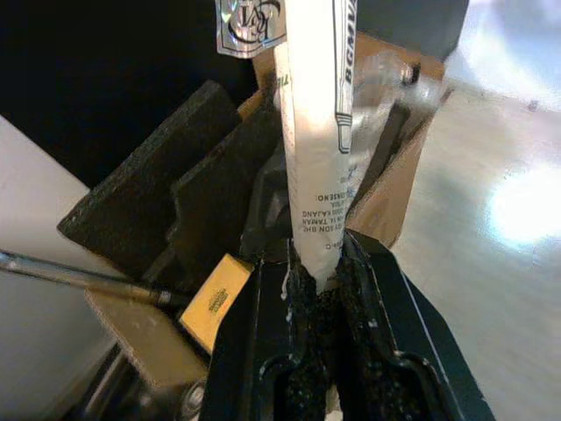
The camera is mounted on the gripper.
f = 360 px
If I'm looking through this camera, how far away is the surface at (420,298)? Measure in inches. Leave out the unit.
2.6
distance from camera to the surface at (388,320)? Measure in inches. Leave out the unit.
2.5
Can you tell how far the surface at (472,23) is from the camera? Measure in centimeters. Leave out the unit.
97.2
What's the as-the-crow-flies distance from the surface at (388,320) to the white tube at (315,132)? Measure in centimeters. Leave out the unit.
3.6
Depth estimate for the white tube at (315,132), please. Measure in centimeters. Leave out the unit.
6.7
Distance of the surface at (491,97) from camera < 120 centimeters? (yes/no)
yes
